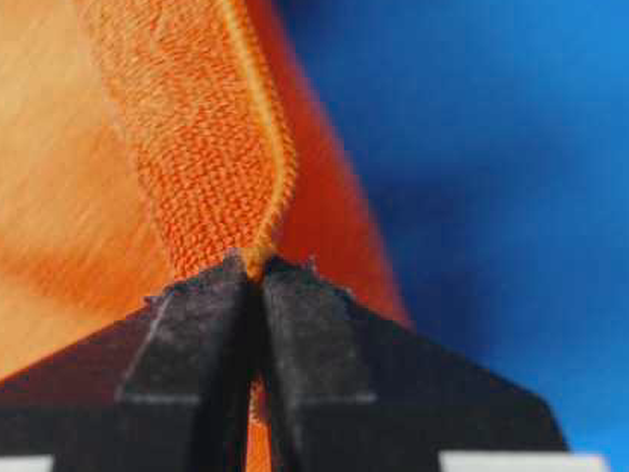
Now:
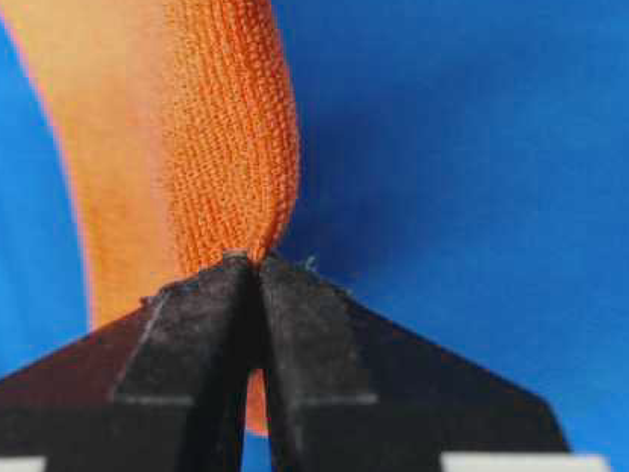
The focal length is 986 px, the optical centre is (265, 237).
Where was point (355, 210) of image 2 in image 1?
[382, 179]
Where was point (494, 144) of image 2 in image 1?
[545, 91]
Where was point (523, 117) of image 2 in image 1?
[579, 56]
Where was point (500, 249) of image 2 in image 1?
[557, 215]
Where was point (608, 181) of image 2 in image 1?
out of view
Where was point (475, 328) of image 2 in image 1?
[530, 311]
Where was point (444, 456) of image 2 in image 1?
on the gripper
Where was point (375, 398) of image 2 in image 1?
on the gripper
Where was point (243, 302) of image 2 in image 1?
on the gripper
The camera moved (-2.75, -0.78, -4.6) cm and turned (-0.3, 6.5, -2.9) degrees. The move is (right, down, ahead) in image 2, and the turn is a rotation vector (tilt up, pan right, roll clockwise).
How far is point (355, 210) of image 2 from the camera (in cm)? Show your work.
In image 1: (382, 179)
Lens distortion: small
Corrected for the turn = (382, 179) rotated by (0.3, -6.5, 2.9) degrees = (273, 177)
Parallax in x = 273 - 355 = -82 px
Pixels from centre = 273 - 265 = 8 px
Depth = (focal length · move right - pixels from centre · move ahead) / parallax = (986 · (-2.75) - 8 · (-4.6)) / (-82) = (-2711.5 - (-36.8)) / (-82) = -2674.7 / (-82) = 32.6 cm
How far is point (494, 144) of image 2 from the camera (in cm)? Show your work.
In image 1: (545, 91)
Lens distortion: small
Corrected for the turn = (545, 91) rotated by (0.3, -6.5, 2.9) degrees = (435, 101)
Parallax in x = 435 - 494 = -59 px
Pixels from centre = 435 - 265 = 170 px
Depth = (focal length · move right - pixels from centre · move ahead) / parallax = (986 · (-2.75) - 170 · (-4.6)) / (-59) = (-2711.5 - (-782)) / (-59) = -1929.5 / (-59) = 32.7 cm
